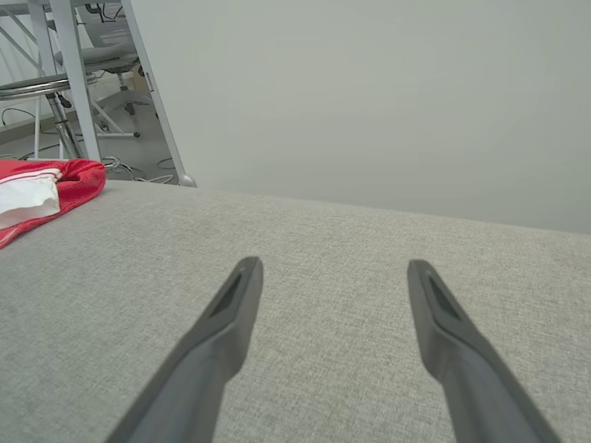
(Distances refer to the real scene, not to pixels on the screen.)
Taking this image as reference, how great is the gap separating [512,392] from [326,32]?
1.721 ft

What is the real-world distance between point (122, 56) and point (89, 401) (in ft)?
8.634

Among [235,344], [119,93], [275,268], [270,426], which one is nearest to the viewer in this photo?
[235,344]

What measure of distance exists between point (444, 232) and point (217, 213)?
208 millimetres

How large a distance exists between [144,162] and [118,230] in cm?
163.1

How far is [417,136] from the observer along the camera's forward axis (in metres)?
0.495

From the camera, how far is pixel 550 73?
37.8 centimetres

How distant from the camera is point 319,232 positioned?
297 mm

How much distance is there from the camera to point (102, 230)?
0.348 m

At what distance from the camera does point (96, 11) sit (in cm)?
196.0

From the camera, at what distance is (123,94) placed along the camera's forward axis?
103.51 inches

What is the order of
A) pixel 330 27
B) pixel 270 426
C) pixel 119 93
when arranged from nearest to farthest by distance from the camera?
pixel 270 426
pixel 330 27
pixel 119 93

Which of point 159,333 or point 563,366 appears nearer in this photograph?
point 563,366

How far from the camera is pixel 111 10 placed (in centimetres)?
208.1

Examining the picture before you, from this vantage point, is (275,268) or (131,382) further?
(275,268)

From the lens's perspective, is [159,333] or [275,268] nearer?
[159,333]

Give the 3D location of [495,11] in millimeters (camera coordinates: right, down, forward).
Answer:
(217, -228, 380)

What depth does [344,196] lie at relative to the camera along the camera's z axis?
24.14 inches

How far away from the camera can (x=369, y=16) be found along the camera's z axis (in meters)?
0.458

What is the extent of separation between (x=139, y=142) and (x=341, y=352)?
2285 mm

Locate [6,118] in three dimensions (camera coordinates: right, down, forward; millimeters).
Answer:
(-2054, -734, 2700)

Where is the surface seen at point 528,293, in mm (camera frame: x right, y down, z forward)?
(137, 42, 201)

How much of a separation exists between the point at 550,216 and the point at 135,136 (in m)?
2.315
